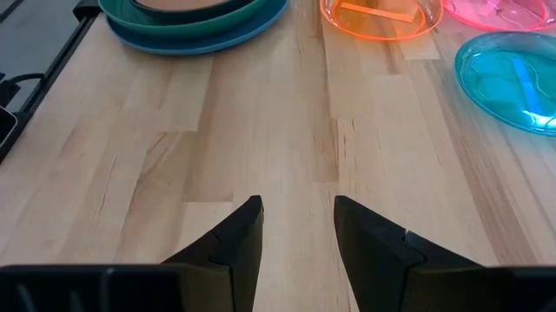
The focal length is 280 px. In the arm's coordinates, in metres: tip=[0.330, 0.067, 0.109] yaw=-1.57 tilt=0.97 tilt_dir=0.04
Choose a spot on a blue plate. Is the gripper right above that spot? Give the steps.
Blue plate: at (157, 46)
Going straight down, the gripper lands at: (300, 276)
Gap right in the image ≈ -0.163 m
Gap up in the image ≈ 0.260 m
Image right, in the arm's axes = (cos(yaw), sin(yaw)) = (cos(-1.57), sin(-1.57)) = (0.001, -1.000)
Image up, in the arm's axes = (-sin(yaw), cos(yaw)) = (1.000, 0.001)
Move = gap right × image right + gap up × image up = -0.163 × (0.001, -1.000) + 0.260 × (1.000, 0.001) = (0.260, 0.163) m
New position = tip + move = (0.330, 0.067) + (0.260, 0.163) = (0.590, 0.230) m
Length of the move = √(0.260² + 0.163²) = 0.307 m
Lined up (within 0.02 m)? 0.307 ≥ 0.02, so no
